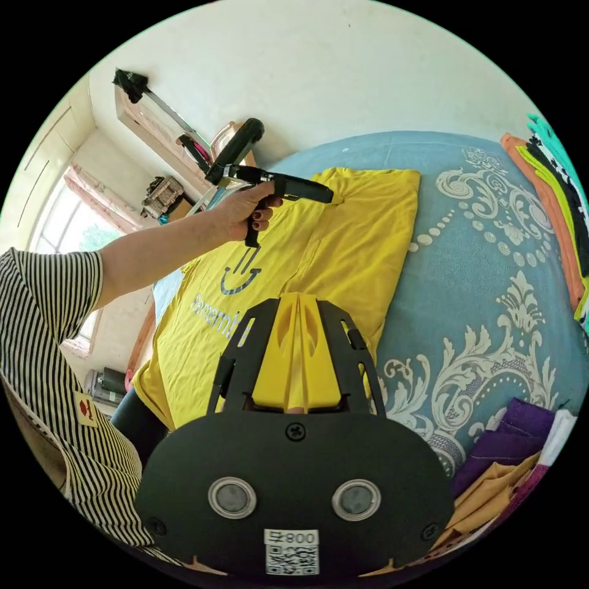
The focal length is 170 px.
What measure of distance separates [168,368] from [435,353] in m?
0.561

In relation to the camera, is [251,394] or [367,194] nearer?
[251,394]

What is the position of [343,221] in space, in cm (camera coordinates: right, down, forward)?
(7.9, -13.5, 27.1)

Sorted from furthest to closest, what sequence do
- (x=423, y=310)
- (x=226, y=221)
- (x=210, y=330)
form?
(x=210, y=330)
(x=226, y=221)
(x=423, y=310)

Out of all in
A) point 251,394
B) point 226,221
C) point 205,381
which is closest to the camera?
point 251,394

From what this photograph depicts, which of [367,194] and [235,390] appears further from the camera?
[367,194]

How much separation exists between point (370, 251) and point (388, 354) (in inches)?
5.35

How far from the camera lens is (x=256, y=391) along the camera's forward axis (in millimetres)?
61

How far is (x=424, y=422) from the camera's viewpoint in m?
0.107

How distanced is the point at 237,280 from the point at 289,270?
5.57 inches

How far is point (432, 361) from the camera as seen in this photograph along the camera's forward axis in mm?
128

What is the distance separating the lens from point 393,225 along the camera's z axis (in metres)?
0.212

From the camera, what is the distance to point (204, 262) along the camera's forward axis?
1.792 feet

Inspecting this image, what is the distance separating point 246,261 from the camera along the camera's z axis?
0.383 metres

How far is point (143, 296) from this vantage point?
2587 mm

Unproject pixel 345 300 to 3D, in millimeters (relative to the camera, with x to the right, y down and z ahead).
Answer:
(58, 1, 203)

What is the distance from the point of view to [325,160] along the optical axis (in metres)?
0.445

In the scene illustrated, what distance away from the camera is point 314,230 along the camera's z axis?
0.302 metres

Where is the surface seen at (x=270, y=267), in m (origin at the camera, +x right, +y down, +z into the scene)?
(-0.051, -0.061, 0.320)

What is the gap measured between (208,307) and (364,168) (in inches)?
19.94

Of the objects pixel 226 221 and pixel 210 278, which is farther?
pixel 210 278

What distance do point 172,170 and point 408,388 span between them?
9.094ft

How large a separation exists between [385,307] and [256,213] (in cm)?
23.1
